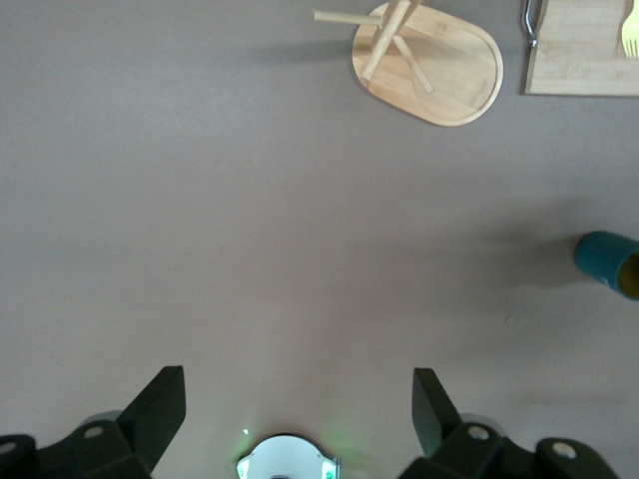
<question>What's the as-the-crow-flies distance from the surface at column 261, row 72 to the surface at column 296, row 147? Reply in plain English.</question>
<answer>~0.116 meters</answer>
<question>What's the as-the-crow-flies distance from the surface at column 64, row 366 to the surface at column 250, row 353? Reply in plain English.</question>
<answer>~0.338 meters</answer>
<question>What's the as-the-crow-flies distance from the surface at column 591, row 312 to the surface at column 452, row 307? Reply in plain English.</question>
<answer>~0.240 meters</answer>
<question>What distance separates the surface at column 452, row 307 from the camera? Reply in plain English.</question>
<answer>Its depth is about 0.654 meters.</answer>
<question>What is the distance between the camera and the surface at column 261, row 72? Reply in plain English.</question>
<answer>It's about 0.554 meters away.</answer>
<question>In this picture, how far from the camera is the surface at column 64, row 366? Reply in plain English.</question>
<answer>Its depth is about 0.689 meters.</answer>
